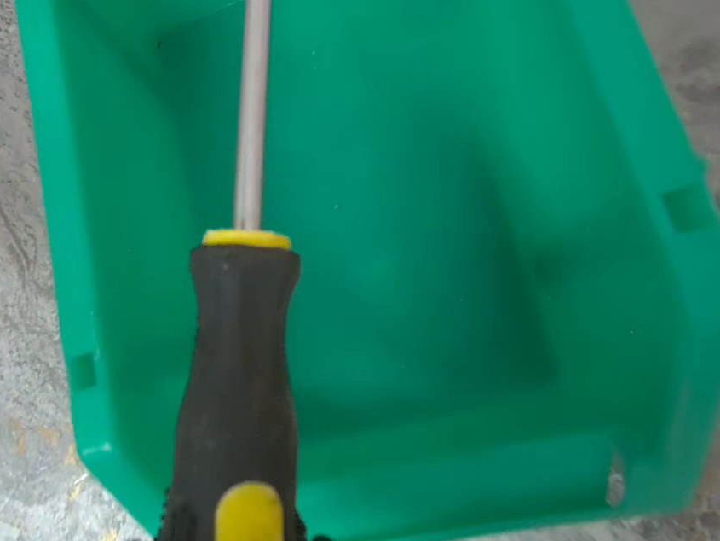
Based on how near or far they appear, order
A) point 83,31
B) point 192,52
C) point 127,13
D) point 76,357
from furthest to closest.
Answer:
1. point 192,52
2. point 127,13
3. point 83,31
4. point 76,357

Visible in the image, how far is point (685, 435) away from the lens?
0.13 metres

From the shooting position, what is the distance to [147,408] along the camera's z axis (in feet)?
0.41

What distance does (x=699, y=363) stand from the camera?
0.12 metres

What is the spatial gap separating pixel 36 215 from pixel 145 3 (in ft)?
0.28

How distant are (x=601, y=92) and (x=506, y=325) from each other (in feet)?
0.28

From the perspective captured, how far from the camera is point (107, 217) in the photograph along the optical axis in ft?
0.42

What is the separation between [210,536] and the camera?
0.07 meters

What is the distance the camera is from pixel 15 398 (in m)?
0.19

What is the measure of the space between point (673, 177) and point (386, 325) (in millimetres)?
94

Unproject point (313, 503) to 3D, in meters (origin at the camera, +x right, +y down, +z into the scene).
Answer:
(-0.013, 0.053, 0.143)

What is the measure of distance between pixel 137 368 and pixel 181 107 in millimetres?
108

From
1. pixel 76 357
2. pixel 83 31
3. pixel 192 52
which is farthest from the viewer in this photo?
pixel 192 52

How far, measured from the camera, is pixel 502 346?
0.19 meters

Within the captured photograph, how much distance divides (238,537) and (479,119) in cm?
15.0

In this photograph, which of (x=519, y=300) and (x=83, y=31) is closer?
(x=83, y=31)

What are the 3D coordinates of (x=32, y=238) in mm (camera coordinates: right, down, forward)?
(-127, -11, 200)

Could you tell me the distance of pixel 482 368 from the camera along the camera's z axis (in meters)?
0.19

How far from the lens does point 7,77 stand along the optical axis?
0.21 meters

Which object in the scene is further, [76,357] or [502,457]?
[502,457]

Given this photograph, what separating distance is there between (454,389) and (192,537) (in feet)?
0.40

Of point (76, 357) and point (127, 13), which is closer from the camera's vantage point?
point (76, 357)

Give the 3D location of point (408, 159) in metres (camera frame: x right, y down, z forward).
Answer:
(0.014, -0.034, 0.193)
